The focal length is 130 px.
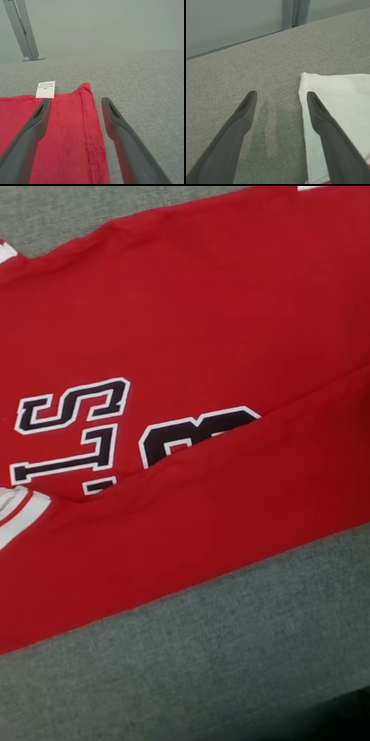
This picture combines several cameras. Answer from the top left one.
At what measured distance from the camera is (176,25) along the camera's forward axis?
564mm

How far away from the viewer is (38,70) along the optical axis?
246mm

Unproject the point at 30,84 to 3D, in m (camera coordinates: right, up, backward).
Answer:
(-0.106, 0.013, -0.205)

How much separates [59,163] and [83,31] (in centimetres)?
51.2

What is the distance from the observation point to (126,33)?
0.554m

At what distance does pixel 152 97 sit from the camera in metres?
0.196

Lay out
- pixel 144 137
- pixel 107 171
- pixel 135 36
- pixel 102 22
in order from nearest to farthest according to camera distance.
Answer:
pixel 107 171 → pixel 144 137 → pixel 102 22 → pixel 135 36

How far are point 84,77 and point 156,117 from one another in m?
0.122

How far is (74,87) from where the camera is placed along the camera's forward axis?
7.93 inches

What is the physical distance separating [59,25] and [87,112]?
455 mm

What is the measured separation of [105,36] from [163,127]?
477 mm

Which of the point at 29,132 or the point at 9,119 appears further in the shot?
the point at 9,119

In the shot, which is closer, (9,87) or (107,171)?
(107,171)

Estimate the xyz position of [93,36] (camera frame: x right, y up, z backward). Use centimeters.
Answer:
(0.6, 23.4, -54.0)

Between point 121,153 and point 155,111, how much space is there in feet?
0.413

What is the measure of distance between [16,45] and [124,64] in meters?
0.484

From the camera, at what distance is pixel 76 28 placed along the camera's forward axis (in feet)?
1.659

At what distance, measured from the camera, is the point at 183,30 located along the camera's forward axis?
583 millimetres

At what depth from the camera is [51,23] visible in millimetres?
475

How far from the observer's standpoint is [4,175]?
4.7cm

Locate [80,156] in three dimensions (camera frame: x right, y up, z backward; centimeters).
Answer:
(-1.1, -6.2, -12.0)

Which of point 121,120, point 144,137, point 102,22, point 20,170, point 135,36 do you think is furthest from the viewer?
point 135,36

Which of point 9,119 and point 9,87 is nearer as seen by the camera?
point 9,119
